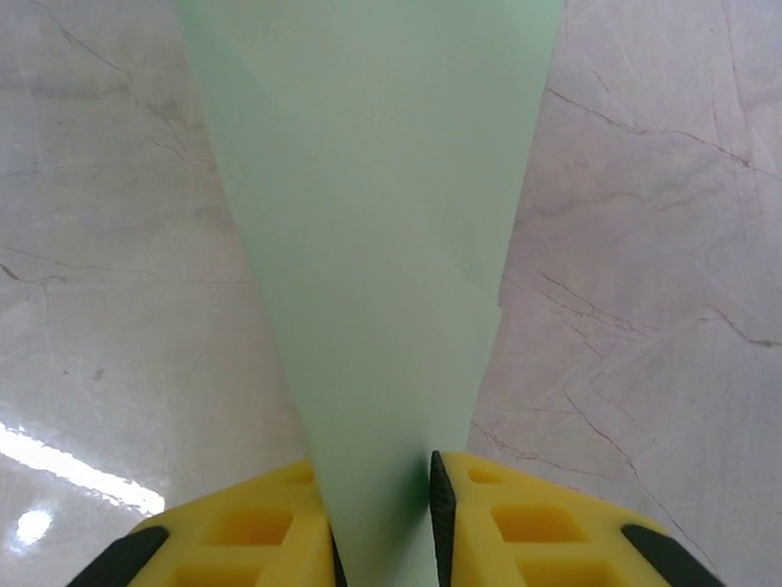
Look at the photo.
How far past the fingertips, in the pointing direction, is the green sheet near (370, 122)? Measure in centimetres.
5.9
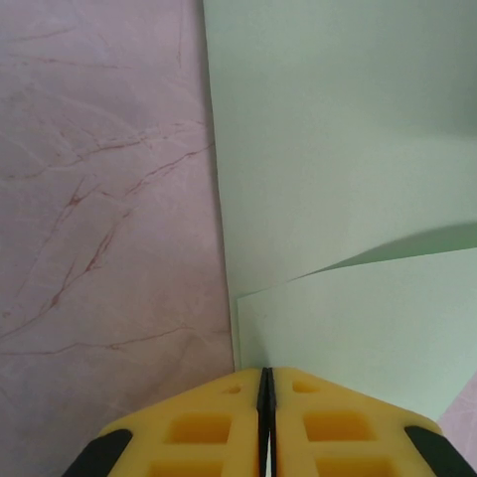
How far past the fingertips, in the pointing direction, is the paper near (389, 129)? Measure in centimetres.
3.0
